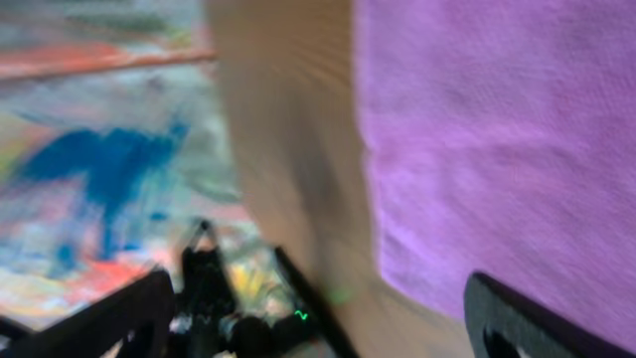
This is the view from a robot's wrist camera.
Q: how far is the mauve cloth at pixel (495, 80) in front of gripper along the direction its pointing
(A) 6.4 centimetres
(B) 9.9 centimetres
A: (B) 9.9 centimetres
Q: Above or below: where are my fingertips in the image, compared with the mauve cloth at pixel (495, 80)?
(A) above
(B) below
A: (B) below
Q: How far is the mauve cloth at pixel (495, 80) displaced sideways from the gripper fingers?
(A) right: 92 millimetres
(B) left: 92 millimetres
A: (A) right: 92 millimetres
